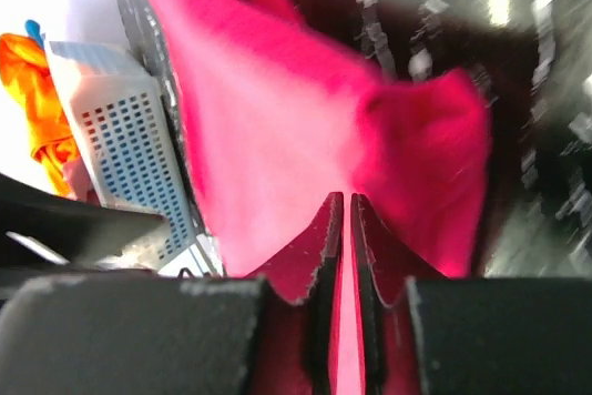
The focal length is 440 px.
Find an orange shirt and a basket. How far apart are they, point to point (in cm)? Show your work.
Orange shirt: at (26, 83), depth ≈ 54.2 cm
Basket: at (120, 139), depth ≈ 52.9 cm
Gap in the image plane ≈ 14.5 cm
Depth gap = 54.2 - 52.9 = 1.3 cm
Total distance = √(gap in the image plane² + depth gap²) = √(14.5² + 1.3²) = 14.6 cm
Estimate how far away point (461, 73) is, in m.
0.119
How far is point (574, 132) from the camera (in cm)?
9.6
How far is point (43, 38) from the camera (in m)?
0.570
